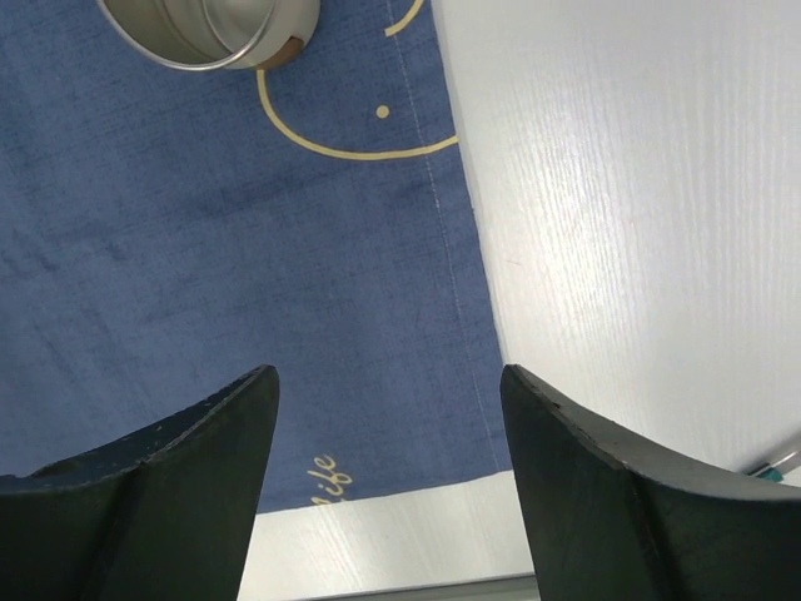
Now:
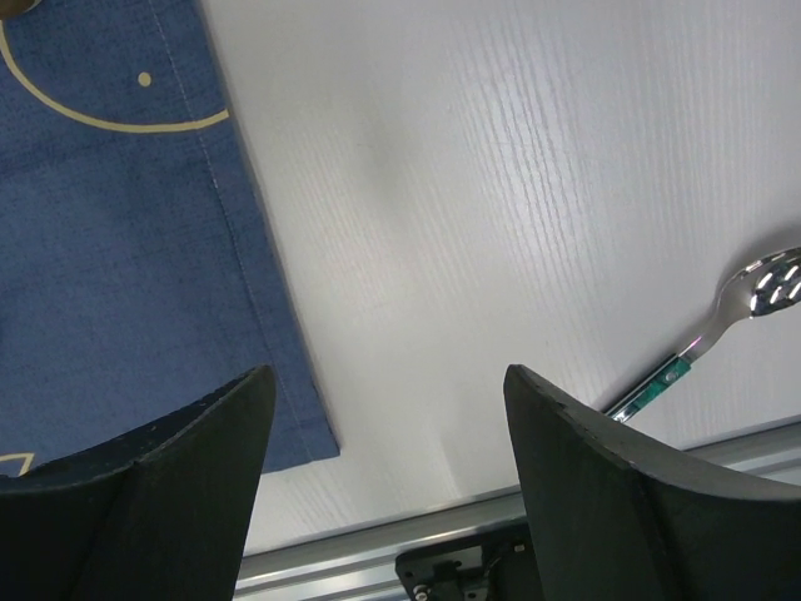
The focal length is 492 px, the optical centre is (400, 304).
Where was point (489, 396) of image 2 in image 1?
hidden
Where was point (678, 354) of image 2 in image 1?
[771, 464]
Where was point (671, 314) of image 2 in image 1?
[767, 427]
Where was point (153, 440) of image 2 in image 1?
on the gripper
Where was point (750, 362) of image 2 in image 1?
out of view
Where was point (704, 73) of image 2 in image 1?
out of view
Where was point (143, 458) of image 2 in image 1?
on the gripper
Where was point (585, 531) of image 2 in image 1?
on the gripper
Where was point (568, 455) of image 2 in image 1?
on the gripper
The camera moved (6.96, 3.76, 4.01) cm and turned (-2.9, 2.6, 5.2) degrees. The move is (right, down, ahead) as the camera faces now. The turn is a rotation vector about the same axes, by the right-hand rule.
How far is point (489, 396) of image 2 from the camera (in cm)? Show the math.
Same point in image 1: hidden, so can't triangulate
Estimated depth ≈ 32.4 cm
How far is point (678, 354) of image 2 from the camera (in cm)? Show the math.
Same point in image 1: (771, 464)
Lens distortion: small
With the camera's turn undone = (771, 464) rotated by (2.9, -2.6, -5.2) degrees = (744, 401)
Parallax in x = 744 − 678 = 66 px
Pixels from centre = 744 − 400 = 344 px
Depth = (focal length × move right − pixels from centre × move ahead) / parallax = (492 × 6.96 − 344 × 4.01) / 66 = (3424.32 − 1379.44) / 66 = 2044.88 / 66 = 31.0 cm
